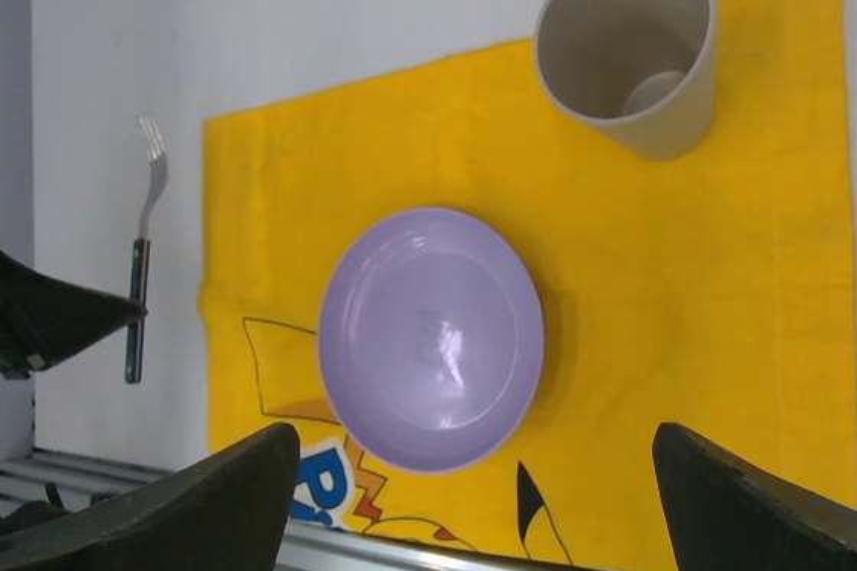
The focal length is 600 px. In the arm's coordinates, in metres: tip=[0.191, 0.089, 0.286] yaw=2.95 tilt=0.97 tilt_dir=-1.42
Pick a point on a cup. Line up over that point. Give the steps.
Cup: pixel (623, 42)
Going straight down, the gripper lands at: (663, 383)
Gap right in the image ≈ -0.012 m
Gap up in the image ≈ 0.205 m
Image right, in the arm's axes = (cos(yaw), sin(yaw)) = (cos(2.95), sin(2.95)) = (-0.982, 0.190)
Image up, in the arm's axes = (-sin(yaw), cos(yaw)) = (-0.190, -0.982)
Move = gap right × image right + gap up × image up = -0.012 × (-0.982, 0.190) + 0.205 × (-0.190, -0.982) = (-0.027, -0.204) m
Target = tip + move = (0.191, 0.089) + (-0.027, -0.204) = (0.164, -0.115) m
Distance to move = √((-0.027)² + (-0.204)²) = 0.206 m
Already lined up (within 0.02 m)? 0.206 ≥ 0.02, so no
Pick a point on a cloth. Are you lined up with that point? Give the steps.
Cloth: pixel (695, 273)
Going straight down, the gripper lands at: (663, 383)
Gap right in the image ≈ 0.021 m
Gap up in the image ≈ 0.072 m
Image right, in the arm's axes = (cos(yaw), sin(yaw)) = (cos(2.95), sin(2.95)) = (-0.982, 0.190)
Image up, in the arm's axes = (-sin(yaw), cos(yaw)) = (-0.190, -0.982)
Move = gap right × image right + gap up × image up = 0.021 × (-0.982, 0.190) + 0.072 × (-0.190, -0.982) = (-0.034, -0.067) m
Target = tip + move = (0.191, 0.089) + (-0.034, -0.067) = (0.157, 0.022) m
Distance to move = √((-0.034)² + (-0.067)²) = 0.075 m
Lined up (within 0.02 m)? 0.075 ≥ 0.02, so no
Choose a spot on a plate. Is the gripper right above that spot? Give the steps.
Plate: pixel (430, 340)
Going straight down, the gripper lands at: (663, 383)
Gap right in the image ≈ -0.178 m
Gap up in the image ≈ 0.030 m
Image right, in the arm's axes = (cos(yaw), sin(yaw)) = (cos(2.95), sin(2.95)) = (-0.982, 0.190)
Image up, in the arm's axes = (-sin(yaw), cos(yaw)) = (-0.190, -0.982)
Move = gap right × image right + gap up × image up = -0.178 × (-0.982, 0.190) + 0.030 × (-0.190, -0.982) = (0.169, -0.063) m
Target = tip + move = (0.191, 0.089) + (0.169, -0.063) = (0.360, 0.026) m
Distance to move = √(0.169² + (-0.063)²) = 0.180 m
Lined up (within 0.02 m)? 0.180 ≥ 0.02, so no
